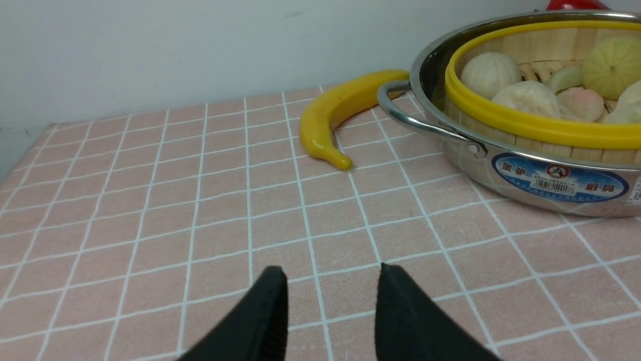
nearer to lens (the surface at column 598, row 290 / the surface at column 225, row 109) ... The surface at column 598, row 290
the surface at column 598, row 290 ↔ the surface at column 67, row 63 distance ... 54 centimetres
distance from camera to the surface at column 573, row 265 ... 29 centimetres
the surface at column 67, row 63 vs the surface at column 311, row 126 depth delta ... 8 centimetres
